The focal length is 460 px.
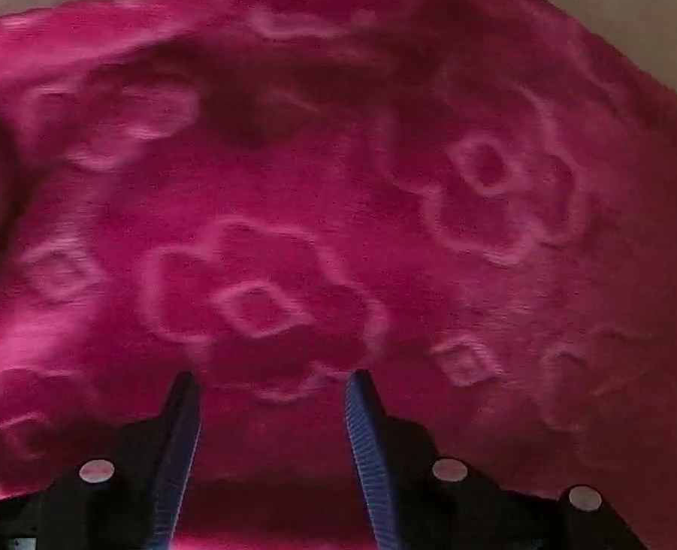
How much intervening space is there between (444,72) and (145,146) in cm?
13.6

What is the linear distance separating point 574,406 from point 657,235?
100 mm

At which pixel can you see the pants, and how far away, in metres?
(279, 235), 0.188 metres

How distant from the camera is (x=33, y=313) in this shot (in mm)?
163

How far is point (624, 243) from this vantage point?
0.662 feet

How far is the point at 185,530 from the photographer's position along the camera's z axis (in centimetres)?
15.7

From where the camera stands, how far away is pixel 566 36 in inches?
7.45

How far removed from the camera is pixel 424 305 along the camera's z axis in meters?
0.19

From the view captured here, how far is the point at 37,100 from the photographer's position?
0.18m

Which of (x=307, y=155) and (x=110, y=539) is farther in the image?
(x=307, y=155)

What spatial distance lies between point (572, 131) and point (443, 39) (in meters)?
0.07

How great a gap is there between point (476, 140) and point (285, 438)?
0.501 ft

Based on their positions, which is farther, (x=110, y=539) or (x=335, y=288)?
(x=335, y=288)

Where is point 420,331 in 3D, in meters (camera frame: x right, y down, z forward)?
(0.035, 0.024, 0.194)

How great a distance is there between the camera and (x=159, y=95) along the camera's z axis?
0.19 metres

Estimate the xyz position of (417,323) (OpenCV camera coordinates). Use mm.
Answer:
(34, 20, 194)

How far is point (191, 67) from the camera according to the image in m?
0.19
